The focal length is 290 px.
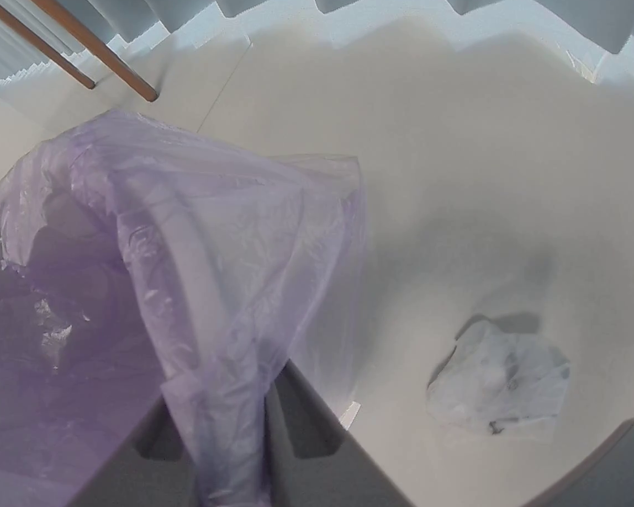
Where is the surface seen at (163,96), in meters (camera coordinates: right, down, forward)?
(-0.284, -0.300, 0.439)

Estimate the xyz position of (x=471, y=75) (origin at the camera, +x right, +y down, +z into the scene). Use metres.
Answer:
(0.209, -0.211, 0.312)

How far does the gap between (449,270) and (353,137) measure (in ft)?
0.60

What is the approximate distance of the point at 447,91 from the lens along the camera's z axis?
315 mm

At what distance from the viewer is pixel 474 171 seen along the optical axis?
11.51 inches

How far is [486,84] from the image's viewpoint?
30.5 cm

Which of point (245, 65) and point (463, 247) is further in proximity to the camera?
point (245, 65)

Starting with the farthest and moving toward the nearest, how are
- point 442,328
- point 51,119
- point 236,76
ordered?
point 51,119 > point 236,76 > point 442,328

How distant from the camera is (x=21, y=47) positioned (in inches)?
24.85

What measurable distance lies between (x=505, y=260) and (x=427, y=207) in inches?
3.70

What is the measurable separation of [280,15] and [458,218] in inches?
18.09

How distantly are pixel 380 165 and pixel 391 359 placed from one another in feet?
0.66

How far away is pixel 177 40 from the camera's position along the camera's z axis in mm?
477

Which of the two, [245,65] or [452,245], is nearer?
[452,245]

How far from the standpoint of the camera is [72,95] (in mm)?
573

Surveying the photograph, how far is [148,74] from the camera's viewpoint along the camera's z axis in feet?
1.55

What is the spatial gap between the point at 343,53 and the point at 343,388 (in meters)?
0.43

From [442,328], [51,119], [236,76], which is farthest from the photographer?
[51,119]

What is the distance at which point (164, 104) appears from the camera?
432mm

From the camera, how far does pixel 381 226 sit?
0.31 meters

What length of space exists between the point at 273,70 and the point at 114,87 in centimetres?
45.5

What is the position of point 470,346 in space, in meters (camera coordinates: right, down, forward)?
(0.133, 0.081, 0.241)

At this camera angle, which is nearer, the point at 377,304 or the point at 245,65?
the point at 377,304
